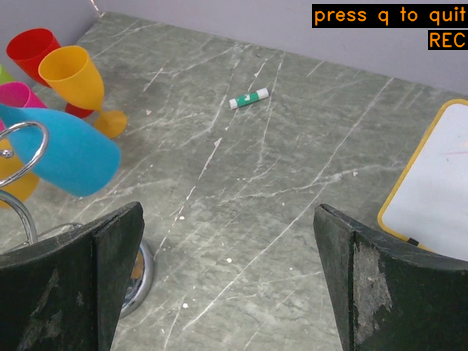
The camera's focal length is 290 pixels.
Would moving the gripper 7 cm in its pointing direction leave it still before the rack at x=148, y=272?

yes

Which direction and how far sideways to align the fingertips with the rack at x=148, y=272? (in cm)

left by 14.0

